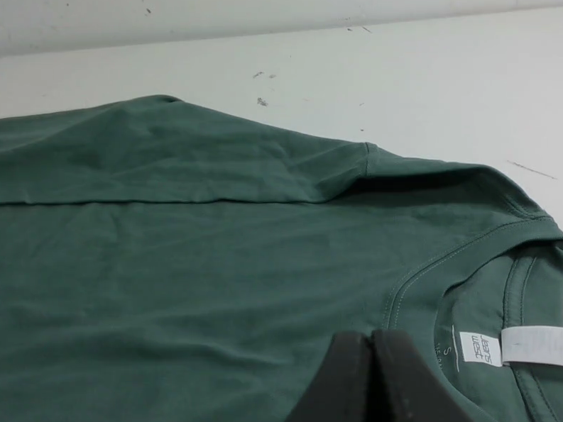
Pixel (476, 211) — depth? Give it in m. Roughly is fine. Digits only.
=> 0.41
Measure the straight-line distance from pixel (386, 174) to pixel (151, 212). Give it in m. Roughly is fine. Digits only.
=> 0.16
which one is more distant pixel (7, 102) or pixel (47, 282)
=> pixel (7, 102)
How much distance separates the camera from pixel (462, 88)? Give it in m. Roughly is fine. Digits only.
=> 0.55
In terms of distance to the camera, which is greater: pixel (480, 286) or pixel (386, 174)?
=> pixel (386, 174)
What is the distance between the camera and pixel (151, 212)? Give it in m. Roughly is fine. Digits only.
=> 0.44
